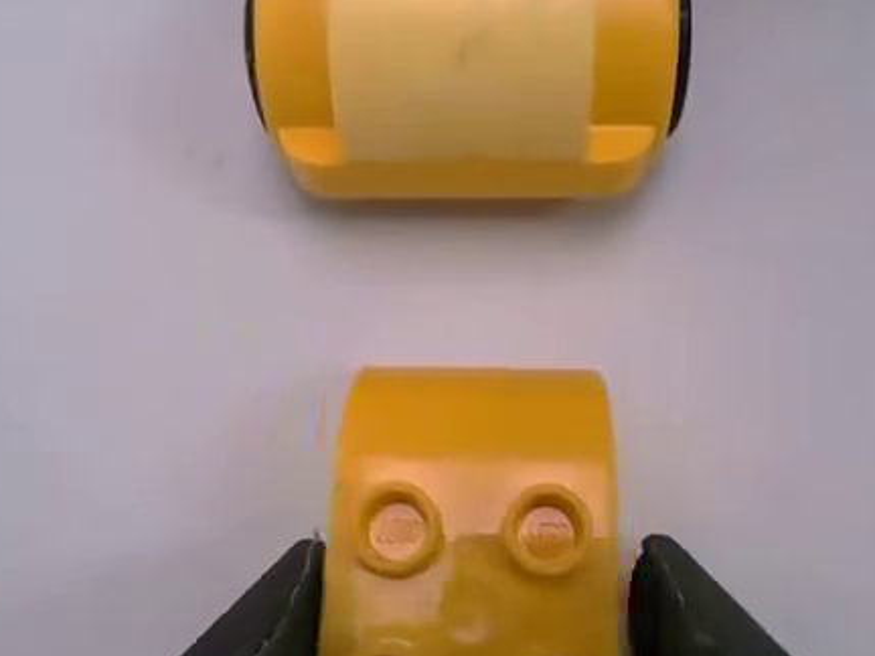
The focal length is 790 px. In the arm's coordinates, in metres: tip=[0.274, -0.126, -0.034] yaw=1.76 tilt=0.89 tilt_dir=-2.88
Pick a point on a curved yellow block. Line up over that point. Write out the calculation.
Curved yellow block: pixel (476, 430)
Going straight down, the gripper lands at: (477, 584)
Error right in the image: about 0.002 m
Error up in the image: about 0.015 m
Image right, in the arm's axes = (cos(yaw), sin(yaw)) = (cos(1.76), sin(1.76)) = (-0.188, 0.982)
Image up, in the arm's axes = (-sin(yaw), cos(yaw)) = (-0.982, -0.188)
Move = error right * image right + error up * image up = 0.002 * (-0.188, 0.982) + 0.015 * (-0.982, -0.188) = (-0.015, -0.001) m
New position = tip + move = (0.274, -0.126) + (-0.015, -0.001) = (0.259, -0.127) m
Distance to move = sqrt((-0.015)^2 + (-0.001)^2) = 0.015 m
Already lined up (within 0.02 m)? 0.015 < 0.02, so yes
